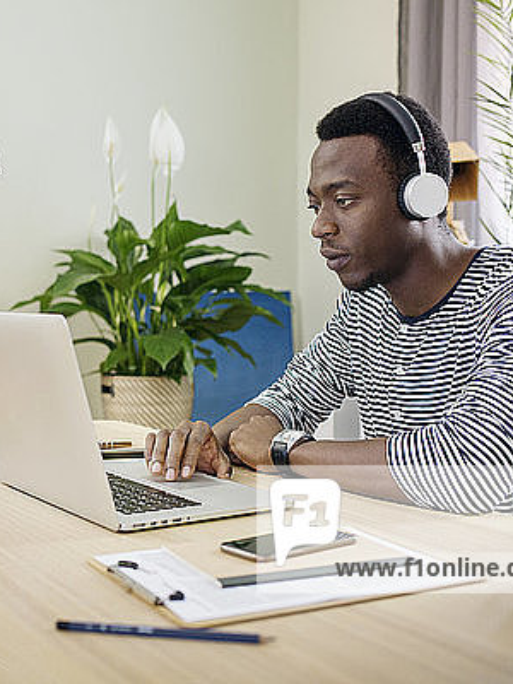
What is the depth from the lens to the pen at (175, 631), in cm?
77.3
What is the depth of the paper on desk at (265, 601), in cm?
87.1
